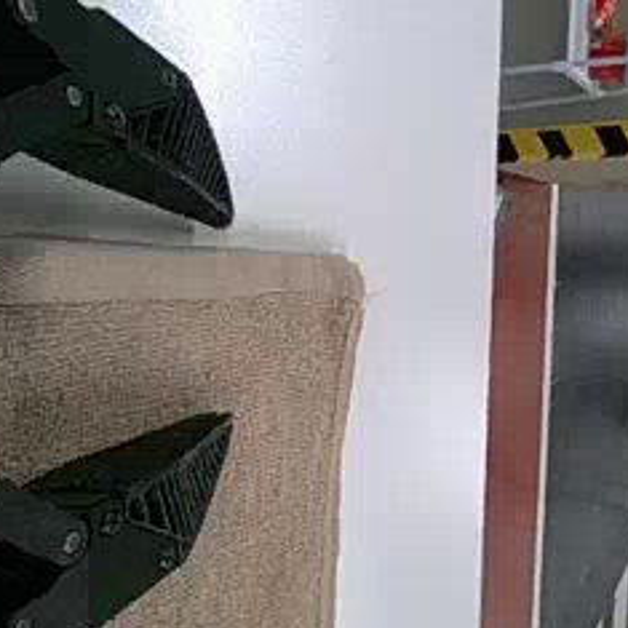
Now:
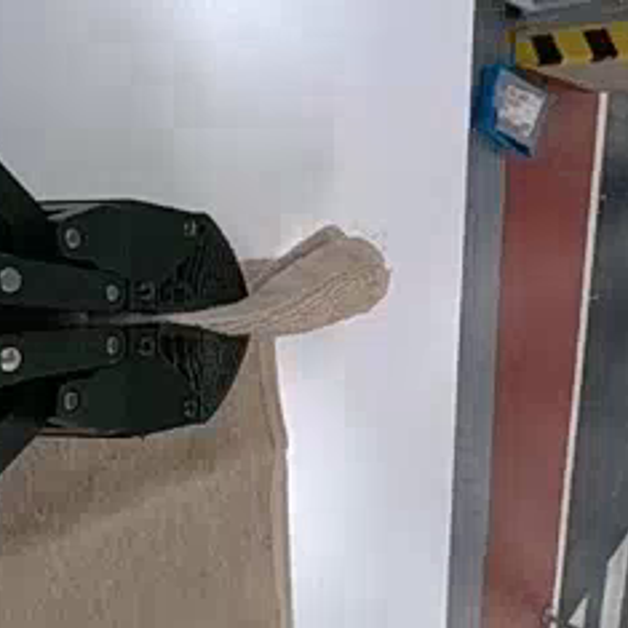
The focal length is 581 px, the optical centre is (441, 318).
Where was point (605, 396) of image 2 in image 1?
[569, 480]
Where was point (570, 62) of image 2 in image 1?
[526, 160]
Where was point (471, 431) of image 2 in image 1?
hidden
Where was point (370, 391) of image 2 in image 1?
[396, 600]
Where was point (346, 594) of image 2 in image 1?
out of view
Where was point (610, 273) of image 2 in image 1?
[568, 356]
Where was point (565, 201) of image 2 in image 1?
[523, 289]
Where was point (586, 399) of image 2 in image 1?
[551, 485]
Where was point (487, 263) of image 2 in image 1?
hidden
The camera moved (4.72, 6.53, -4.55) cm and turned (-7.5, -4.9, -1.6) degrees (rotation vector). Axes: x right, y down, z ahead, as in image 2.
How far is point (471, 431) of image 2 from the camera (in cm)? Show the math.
In image 1: hidden, so can't triangulate
Estimated depth ≈ 235.1 cm
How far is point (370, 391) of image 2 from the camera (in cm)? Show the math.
In image 1: (396, 600)
Lens distortion: small
Without the rotation = (396, 600) rotated by (7.5, 4.9, 1.6) degrees = (440, 510)
Shift in y = 510 - 391 = 119 px
Pixels from centre = 510 - 318 = 192 px
Depth = (focal length · move down - pixels from centre · move ahead) / shift = (581 · 6.53 - 192 · (-4.55)) / 119 = (3793.93 - (-873.6)) / 119 = 4667.53 / 119 = 39.2 cm
